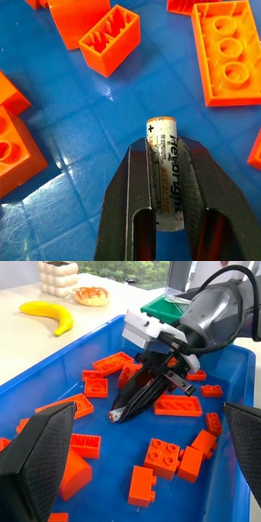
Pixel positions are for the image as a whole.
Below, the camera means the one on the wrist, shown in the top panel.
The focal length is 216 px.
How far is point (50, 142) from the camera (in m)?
0.11
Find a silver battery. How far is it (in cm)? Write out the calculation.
Location: (163, 174)
Edge pixels: (160, 116), (169, 231)
Size in the image = √((169 - 160)² + (231 - 116)²) = 115 px
Physical size ≈ 4.8 cm
Depth = focal length · physical size / size in the image = 216 · 4.8 / 115 = 9.0 cm
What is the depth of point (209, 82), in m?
0.11
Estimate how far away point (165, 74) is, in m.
0.12
